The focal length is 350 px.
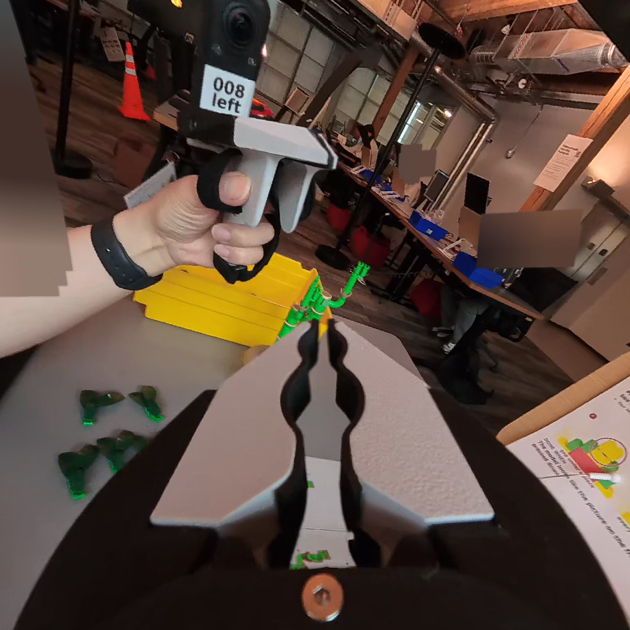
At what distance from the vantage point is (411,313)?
137.48 inches

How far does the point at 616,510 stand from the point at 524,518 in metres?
0.378

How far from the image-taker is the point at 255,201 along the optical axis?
227 mm

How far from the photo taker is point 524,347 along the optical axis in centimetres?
445.1

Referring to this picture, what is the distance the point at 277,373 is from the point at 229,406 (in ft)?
0.058

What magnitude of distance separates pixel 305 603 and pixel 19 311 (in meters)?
0.346

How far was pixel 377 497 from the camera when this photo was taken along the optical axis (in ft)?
0.211

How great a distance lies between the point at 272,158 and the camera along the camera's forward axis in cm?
21.2

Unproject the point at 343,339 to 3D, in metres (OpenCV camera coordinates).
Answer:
(0.010, 0.009, 0.117)

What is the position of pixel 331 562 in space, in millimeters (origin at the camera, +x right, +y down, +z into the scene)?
(17, 259, 342)

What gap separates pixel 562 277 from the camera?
272.2 centimetres

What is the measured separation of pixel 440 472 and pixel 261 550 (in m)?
0.041

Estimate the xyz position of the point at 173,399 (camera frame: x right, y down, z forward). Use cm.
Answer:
(-17.8, 10.8, 44.4)

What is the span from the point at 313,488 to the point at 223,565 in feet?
1.320

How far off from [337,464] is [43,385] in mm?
356

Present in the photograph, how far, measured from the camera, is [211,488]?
6.7cm

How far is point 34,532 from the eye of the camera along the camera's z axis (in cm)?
27.1

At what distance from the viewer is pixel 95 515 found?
6.3 cm
